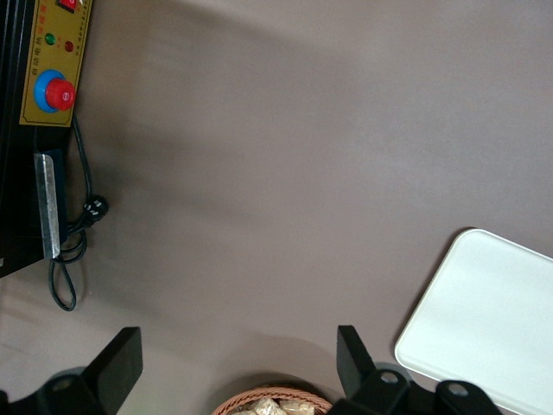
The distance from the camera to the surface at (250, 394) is 55 cm.
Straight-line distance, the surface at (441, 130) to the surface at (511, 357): 40 cm.
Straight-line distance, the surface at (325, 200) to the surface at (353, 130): 11 cm.
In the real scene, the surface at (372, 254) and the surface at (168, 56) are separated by 43 cm, point to point.
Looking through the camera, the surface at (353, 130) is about 49 cm away.
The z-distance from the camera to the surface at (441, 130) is 49 cm.
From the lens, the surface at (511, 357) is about 55 cm away.
